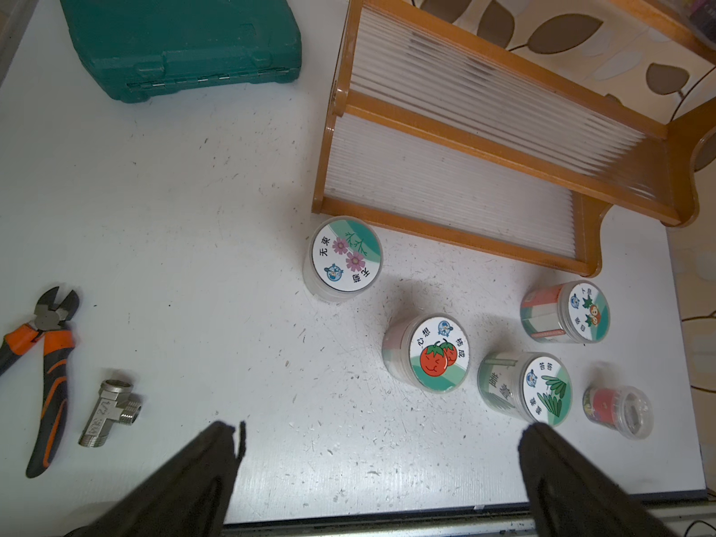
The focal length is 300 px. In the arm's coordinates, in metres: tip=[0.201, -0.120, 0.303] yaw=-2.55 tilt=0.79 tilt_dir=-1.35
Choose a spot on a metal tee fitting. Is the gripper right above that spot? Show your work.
Metal tee fitting: pixel (114, 407)
Where the gripper would land: (296, 374)
Gap right in the picture ≈ -0.169 m
Gap up in the picture ≈ -0.024 m
Picture right, in the arm's axes = (cos(yaw), sin(yaw)) = (cos(-2.55), sin(-2.55)) = (-0.830, -0.558)
Picture up, in the arm's axes = (-sin(yaw), cos(yaw)) = (0.558, -0.830)
Move = gap right × picture right + gap up × picture up = -0.169 × (-0.830, -0.558) + (-0.024) × (0.558, -0.830) = (0.127, 0.114) m
Goal = tip + move = (0.201, -0.120) + (0.127, 0.114) = (0.328, -0.006) m
Distance to move = √(0.127² + 0.114²) = 0.171 m
Lined up (within 0.02 m)? 0.171 ≥ 0.02, so no
